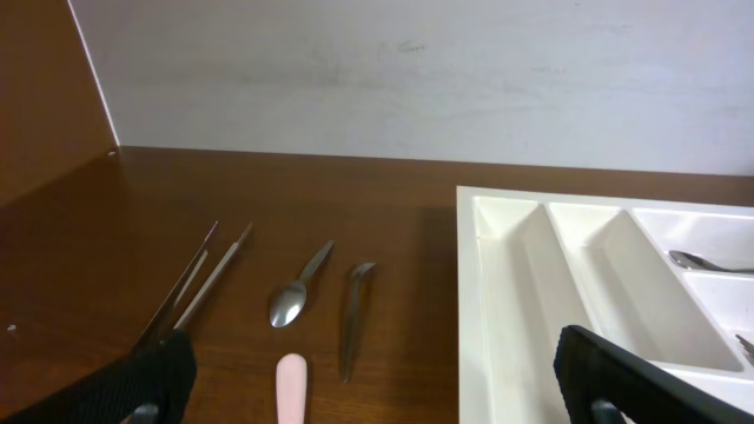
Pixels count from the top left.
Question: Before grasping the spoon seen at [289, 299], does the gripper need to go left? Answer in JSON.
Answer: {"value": true}

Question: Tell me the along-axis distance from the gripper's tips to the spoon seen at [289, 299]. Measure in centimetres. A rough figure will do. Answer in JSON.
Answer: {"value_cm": 20}

